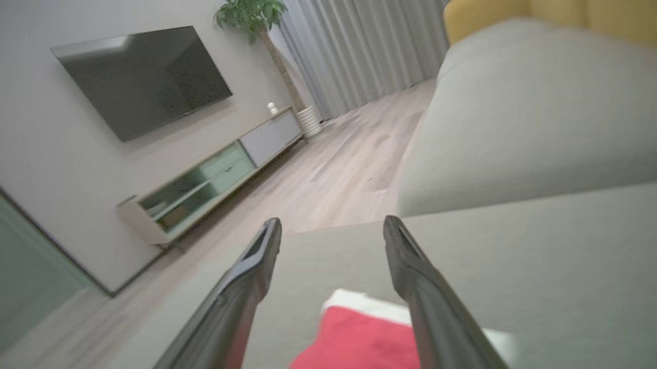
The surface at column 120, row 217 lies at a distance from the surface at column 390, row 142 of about 2.05 m.
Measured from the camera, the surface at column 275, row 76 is 3.28 m away.
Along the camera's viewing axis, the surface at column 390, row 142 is 1.81 m out.
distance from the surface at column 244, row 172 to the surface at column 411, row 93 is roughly 2.04 m
